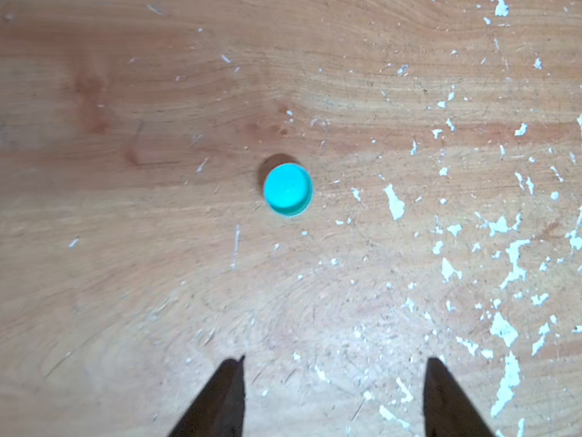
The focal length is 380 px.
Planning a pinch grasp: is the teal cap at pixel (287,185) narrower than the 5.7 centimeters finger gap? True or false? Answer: True
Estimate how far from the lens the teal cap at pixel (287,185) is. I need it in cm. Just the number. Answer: 20
